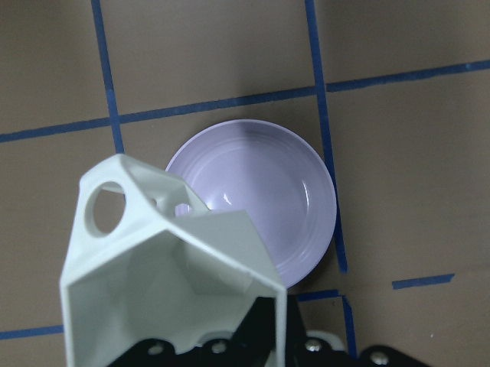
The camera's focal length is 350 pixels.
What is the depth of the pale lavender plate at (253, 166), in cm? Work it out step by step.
Physical size: about 18.6 cm
Edge pixels: (208, 128), (327, 244)
Size in the image = sqrt((327 - 208)^2 + (244 - 128)^2) = 166 px
Depth = focal length * physical size / size in the image = 350 * 18.6 / 166 = 39.2 cm
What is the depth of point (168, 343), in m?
0.112
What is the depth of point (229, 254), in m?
0.125
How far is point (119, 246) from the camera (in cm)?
13.4
